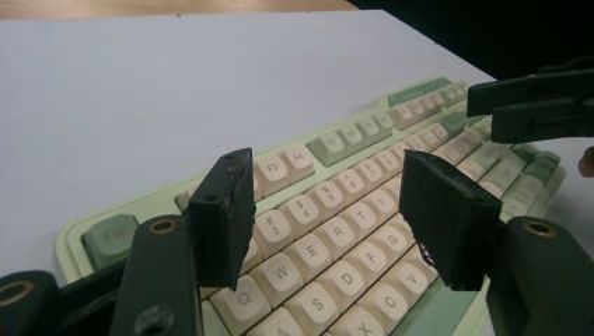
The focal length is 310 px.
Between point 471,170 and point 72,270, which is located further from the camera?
point 471,170

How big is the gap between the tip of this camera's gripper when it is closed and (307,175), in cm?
6.2

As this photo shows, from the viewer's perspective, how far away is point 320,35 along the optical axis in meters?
0.40

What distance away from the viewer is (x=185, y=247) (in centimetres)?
6.3

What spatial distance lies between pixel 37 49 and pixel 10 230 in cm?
16.5

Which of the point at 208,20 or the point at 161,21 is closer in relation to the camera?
the point at 161,21

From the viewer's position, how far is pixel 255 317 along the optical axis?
11.4cm

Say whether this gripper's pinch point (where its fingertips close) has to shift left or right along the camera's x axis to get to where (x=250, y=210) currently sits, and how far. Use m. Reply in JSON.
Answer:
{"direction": "left", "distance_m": 0.025}

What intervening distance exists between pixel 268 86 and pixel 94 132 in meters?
0.15

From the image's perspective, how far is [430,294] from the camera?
14.6 centimetres

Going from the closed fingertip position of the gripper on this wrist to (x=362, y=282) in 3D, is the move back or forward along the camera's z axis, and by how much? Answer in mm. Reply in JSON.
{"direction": "forward", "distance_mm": 24}

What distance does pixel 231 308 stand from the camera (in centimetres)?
11.2

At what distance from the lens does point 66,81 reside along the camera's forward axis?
0.21 meters

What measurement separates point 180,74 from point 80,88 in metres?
0.07

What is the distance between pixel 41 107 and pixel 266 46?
0.710ft

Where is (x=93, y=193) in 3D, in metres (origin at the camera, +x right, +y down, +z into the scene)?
(-0.110, 0.014, 0.163)

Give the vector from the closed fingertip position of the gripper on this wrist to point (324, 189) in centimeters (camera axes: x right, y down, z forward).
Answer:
(0.4, 0.9, 4.9)

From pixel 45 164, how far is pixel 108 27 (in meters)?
0.17

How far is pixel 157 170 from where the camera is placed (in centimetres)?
18.5

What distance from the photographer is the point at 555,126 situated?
179 millimetres

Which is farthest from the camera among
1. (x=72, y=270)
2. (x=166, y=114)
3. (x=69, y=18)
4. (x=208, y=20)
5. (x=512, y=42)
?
(x=512, y=42)

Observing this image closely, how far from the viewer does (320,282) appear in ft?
0.43

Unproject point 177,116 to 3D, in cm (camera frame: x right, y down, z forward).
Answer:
(-8.8, -3.8, 22.2)

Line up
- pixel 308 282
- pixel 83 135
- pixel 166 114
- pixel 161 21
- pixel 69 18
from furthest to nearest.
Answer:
pixel 161 21 → pixel 69 18 → pixel 166 114 → pixel 83 135 → pixel 308 282

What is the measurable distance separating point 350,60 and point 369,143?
198mm

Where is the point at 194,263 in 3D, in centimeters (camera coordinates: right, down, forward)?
(-2.0, 1.9, 6.0)

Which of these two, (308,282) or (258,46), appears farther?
(258,46)
